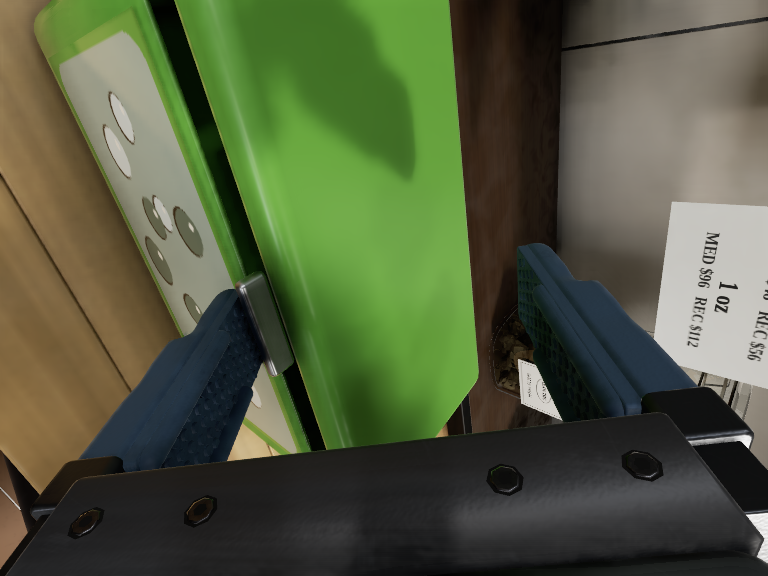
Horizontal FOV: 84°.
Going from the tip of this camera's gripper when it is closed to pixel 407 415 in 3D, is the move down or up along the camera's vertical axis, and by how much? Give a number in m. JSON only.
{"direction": "down", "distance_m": 0.058}

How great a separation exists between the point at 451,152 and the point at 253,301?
0.383ft

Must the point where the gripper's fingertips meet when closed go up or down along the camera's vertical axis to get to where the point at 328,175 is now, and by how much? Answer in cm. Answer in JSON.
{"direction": "up", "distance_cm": 4.2}

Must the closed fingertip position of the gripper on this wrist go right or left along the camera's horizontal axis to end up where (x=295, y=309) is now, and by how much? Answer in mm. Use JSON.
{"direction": "left", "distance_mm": 30}

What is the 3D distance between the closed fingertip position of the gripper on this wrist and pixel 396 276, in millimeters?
30

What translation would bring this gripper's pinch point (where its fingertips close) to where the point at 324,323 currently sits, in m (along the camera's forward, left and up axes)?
(-0.002, 0.021, -0.008)

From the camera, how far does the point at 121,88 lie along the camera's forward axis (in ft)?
0.500

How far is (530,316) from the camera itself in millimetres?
136

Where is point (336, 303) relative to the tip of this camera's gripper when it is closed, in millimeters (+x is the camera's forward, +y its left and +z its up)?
(1, 17, -1)

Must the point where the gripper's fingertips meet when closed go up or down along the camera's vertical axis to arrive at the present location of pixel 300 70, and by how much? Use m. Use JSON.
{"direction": "up", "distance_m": 0.068}

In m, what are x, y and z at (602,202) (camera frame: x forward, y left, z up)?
(0.570, -0.294, 0.115)

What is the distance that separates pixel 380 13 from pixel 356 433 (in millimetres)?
159

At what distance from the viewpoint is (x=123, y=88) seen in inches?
5.96

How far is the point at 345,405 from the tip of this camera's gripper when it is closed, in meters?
0.048

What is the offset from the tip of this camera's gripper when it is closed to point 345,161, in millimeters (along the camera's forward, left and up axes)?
(-8, 13, 48)

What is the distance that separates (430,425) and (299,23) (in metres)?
0.192

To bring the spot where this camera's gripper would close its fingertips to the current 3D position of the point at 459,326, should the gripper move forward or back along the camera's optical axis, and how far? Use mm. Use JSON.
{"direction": "forward", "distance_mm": 85}

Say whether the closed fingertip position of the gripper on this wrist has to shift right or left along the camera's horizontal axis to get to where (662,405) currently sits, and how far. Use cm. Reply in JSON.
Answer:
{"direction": "right", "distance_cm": 4.8}

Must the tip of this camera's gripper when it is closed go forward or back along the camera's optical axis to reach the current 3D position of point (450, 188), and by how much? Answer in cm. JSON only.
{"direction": "forward", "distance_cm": 5.1}

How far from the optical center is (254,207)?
0.129 meters
